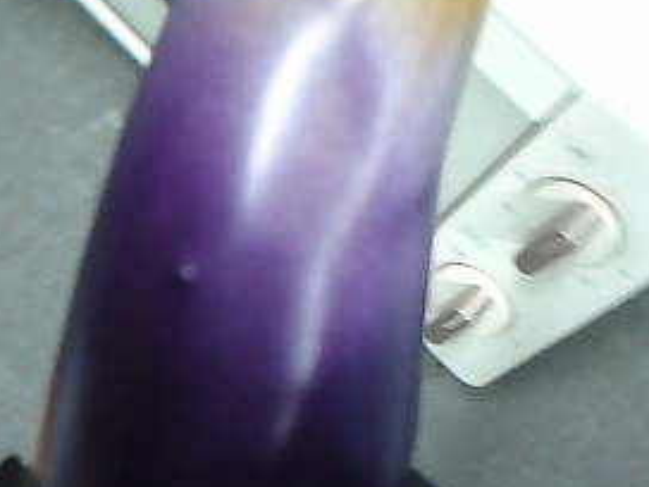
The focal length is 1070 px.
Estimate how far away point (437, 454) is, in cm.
49.5
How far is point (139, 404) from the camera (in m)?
0.087
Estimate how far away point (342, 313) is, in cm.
8.9
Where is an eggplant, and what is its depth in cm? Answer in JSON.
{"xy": [282, 256], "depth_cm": 8.7}
